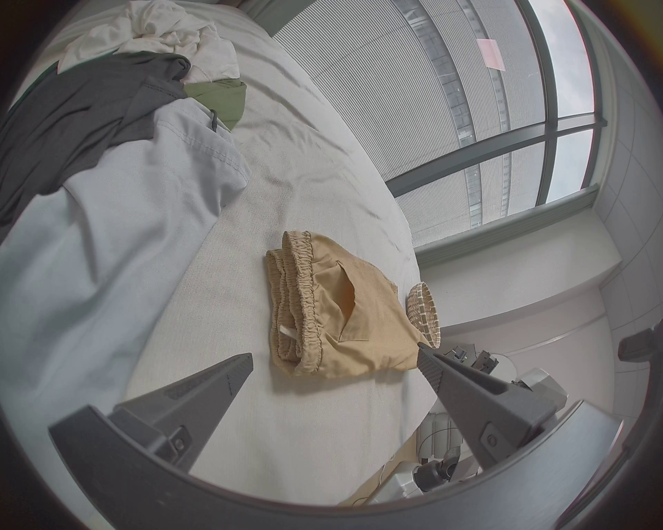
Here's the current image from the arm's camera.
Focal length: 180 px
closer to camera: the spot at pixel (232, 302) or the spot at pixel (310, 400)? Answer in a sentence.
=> In this photo, of the spot at pixel (232, 302) and the spot at pixel (310, 400), the one closer to the camera is the spot at pixel (232, 302).
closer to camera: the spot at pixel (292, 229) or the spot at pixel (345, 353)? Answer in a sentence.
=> In this photo, of the spot at pixel (292, 229) and the spot at pixel (345, 353), the one closer to the camera is the spot at pixel (345, 353).
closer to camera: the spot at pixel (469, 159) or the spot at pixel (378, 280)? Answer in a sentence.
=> In this photo, of the spot at pixel (469, 159) and the spot at pixel (378, 280), the one closer to the camera is the spot at pixel (378, 280).
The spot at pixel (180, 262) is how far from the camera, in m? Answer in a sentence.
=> The spot at pixel (180, 262) has a depth from the camera of 0.120 m.
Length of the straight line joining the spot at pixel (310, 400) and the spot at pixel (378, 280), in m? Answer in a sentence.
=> The direct distance between the spot at pixel (310, 400) and the spot at pixel (378, 280) works out to 0.308 m.
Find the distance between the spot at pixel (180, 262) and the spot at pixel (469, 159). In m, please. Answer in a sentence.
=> In the real scene, the spot at pixel (180, 262) and the spot at pixel (469, 159) are separated by 1.631 m, point to point.
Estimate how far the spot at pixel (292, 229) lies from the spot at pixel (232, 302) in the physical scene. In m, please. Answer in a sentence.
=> As the crow flies, the spot at pixel (232, 302) to the spot at pixel (292, 229) is 0.140 m.
